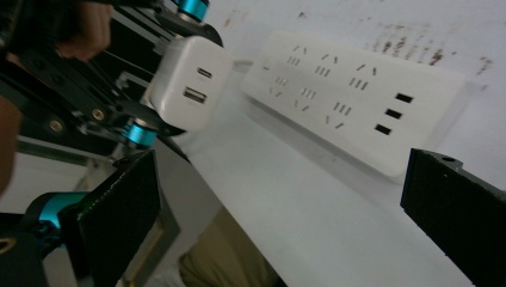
1. A robot ignoring depth compares the image sizes of the white power strip and the white charger. Would it underestimate or overestimate the true size of the white charger relative to the white power strip?
overestimate
2. If this image were rotated a full 360 degrees, on which side of the white charger would the white power strip be, left or right?
right
3. A card covers exactly one half of the image, left or right. Which half must it be if the white power strip is showing?
left
